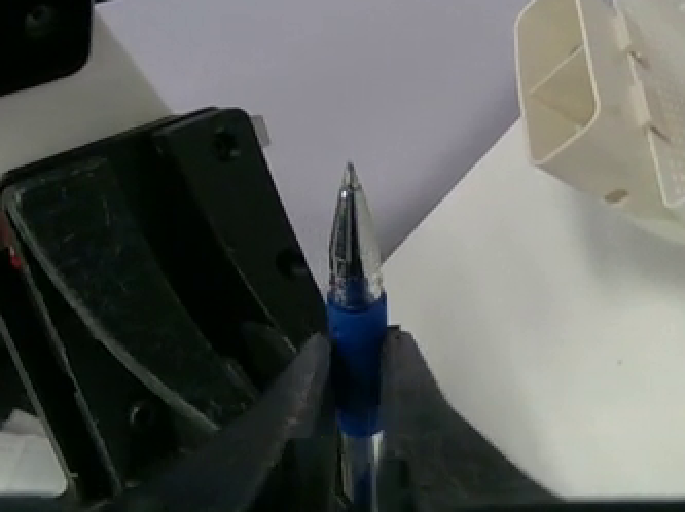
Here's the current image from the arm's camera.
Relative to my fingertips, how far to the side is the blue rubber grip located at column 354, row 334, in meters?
0.001 m left.

